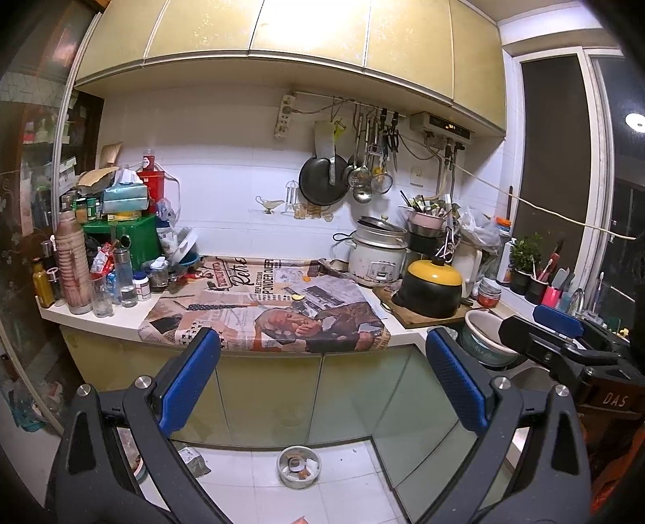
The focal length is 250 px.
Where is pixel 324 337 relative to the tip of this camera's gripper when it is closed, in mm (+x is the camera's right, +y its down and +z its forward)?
(3, 190, 564)

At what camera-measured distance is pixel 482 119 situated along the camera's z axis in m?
0.83

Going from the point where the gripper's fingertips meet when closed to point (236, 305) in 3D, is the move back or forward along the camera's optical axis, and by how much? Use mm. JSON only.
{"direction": "forward", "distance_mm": 659}

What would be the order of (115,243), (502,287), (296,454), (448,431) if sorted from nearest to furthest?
(448,431)
(115,243)
(296,454)
(502,287)

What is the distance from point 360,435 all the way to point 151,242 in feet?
4.25

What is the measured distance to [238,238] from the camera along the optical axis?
1.11m

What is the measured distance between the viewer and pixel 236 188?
1.03 metres

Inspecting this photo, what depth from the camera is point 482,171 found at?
1085 millimetres

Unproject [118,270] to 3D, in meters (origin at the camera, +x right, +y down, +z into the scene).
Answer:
(-0.663, 0.033, 0.600)

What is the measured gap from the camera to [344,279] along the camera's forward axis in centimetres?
113.2

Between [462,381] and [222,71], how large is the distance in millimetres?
1079

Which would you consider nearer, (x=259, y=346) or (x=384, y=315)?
(x=259, y=346)

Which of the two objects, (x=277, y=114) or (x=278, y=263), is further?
(x=278, y=263)

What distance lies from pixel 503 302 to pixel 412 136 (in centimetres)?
94.1

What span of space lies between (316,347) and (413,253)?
2.498 feet

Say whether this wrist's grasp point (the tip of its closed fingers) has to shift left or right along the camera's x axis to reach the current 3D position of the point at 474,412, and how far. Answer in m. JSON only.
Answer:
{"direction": "right", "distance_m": 0.053}

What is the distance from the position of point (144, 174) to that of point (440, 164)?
57.35 inches

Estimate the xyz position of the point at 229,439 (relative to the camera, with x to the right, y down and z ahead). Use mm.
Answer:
(-416, 799, 831)

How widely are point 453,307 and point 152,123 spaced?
1.51m

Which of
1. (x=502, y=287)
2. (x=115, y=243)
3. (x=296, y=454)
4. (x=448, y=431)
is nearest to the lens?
(x=448, y=431)

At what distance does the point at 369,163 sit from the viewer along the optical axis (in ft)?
3.42

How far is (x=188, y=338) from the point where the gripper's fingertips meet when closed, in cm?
62.1

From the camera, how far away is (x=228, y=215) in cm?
106.3

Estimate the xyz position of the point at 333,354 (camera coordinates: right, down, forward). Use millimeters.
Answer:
(31, 294, 734)

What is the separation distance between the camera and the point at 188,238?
90.6 cm

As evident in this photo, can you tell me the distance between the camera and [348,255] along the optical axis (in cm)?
125.8

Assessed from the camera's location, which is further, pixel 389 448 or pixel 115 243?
pixel 389 448
